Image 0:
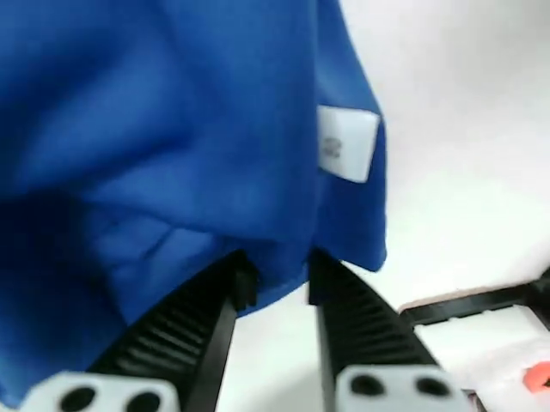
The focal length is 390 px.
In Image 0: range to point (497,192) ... 13.7 centimetres
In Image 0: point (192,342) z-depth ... 8.9 centimetres
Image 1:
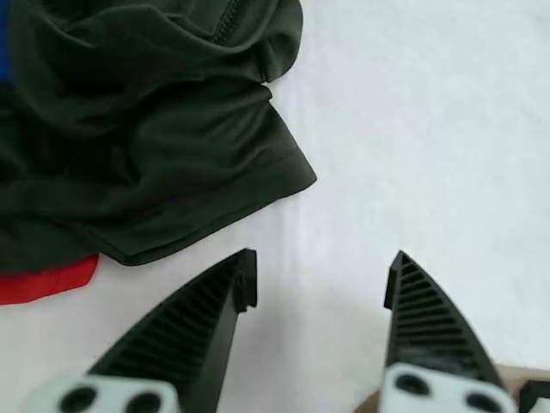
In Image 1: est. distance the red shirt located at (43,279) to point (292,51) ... 17.6 centimetres
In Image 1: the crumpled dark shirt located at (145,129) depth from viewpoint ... 16.4 centimetres
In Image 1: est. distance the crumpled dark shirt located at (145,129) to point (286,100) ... 6.7 centimetres
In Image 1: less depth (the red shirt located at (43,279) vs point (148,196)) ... point (148,196)
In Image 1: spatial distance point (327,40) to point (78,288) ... 19.5 centimetres
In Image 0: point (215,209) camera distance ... 11.5 centimetres
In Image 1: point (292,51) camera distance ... 16.8 centimetres
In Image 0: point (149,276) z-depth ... 13.2 centimetres
